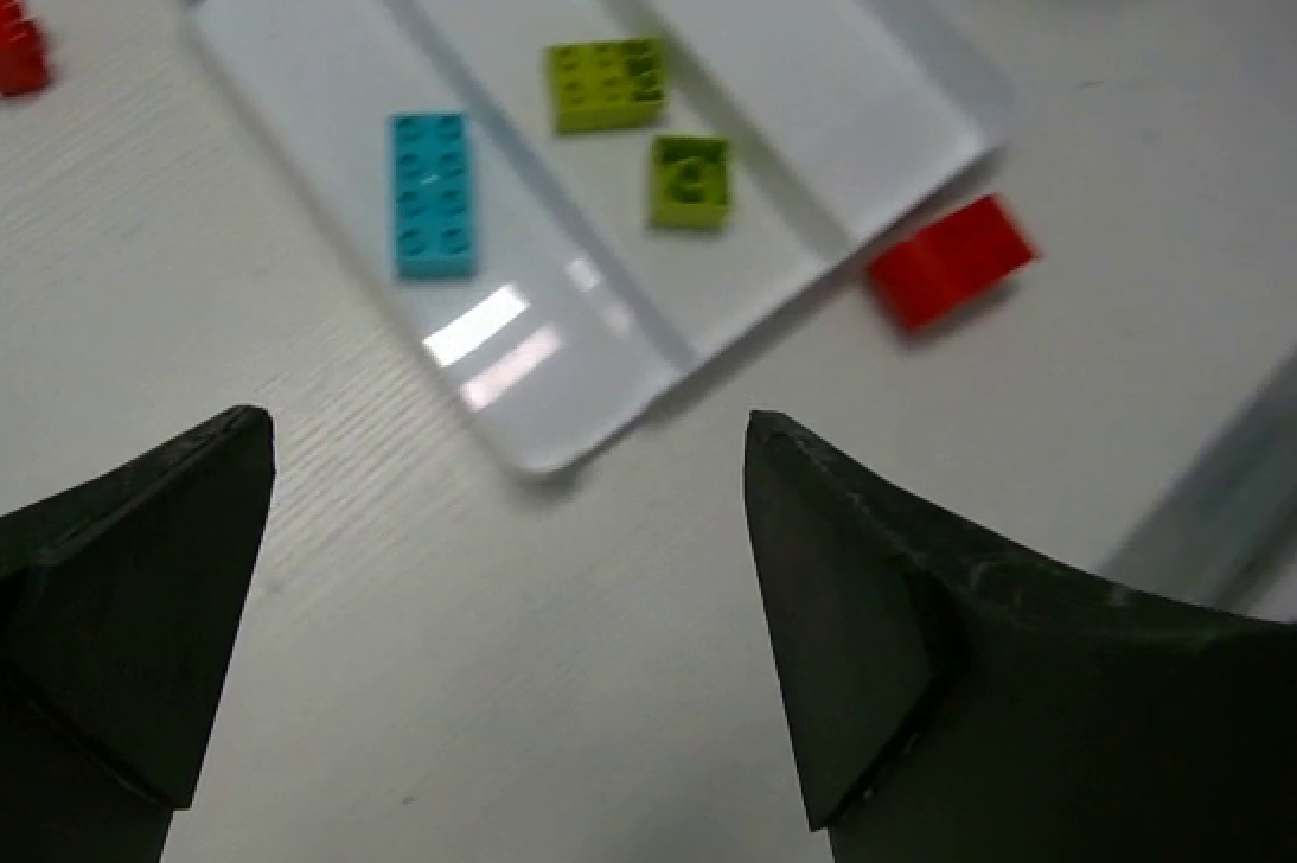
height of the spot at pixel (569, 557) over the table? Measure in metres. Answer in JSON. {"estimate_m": 0.000}
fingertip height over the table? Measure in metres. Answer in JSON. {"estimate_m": 0.207}
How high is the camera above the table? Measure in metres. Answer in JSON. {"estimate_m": 0.355}
